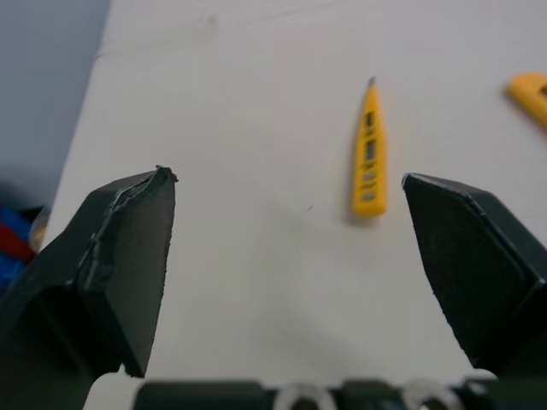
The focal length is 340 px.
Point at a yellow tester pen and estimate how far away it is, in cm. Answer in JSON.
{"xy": [369, 200], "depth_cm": 19.3}
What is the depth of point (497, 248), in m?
0.061
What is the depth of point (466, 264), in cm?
7.0
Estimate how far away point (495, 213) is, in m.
0.066
